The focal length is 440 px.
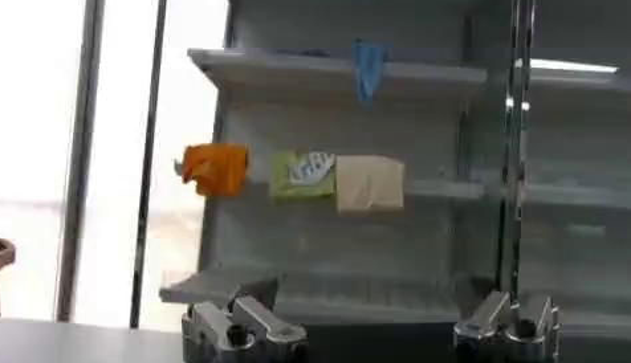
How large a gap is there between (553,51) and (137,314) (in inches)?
59.18

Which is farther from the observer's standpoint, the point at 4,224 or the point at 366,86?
the point at 4,224

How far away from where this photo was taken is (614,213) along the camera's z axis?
1.465 metres

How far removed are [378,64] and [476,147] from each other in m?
0.403

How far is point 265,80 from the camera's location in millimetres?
1455

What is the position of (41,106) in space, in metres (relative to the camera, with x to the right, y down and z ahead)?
(-1.210, -0.330, 2.069)

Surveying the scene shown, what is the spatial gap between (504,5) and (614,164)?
77.3cm

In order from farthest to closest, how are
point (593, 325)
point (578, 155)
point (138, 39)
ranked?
point (138, 39) > point (578, 155) > point (593, 325)

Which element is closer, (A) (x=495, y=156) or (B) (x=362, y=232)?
(A) (x=495, y=156)

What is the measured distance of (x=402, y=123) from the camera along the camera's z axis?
1614 mm

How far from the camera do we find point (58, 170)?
6.698 ft

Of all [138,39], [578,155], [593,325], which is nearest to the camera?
[593,325]

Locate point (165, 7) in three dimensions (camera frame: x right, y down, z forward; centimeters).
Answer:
(-39.9, -46.5, 122.6)

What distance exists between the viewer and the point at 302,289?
1.357 meters

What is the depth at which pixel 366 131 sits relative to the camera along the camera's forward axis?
163.1 centimetres

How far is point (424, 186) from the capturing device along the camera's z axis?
1.218m

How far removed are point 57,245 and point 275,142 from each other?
3.675 feet

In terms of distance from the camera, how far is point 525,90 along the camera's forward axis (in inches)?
42.39

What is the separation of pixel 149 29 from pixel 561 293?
197.4cm

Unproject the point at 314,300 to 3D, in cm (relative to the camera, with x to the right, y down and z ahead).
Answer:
(0.0, 33.7, 124.6)

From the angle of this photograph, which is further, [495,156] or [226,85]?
[226,85]

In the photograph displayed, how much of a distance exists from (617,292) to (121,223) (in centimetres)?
198.0

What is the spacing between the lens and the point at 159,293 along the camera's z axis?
1276 mm
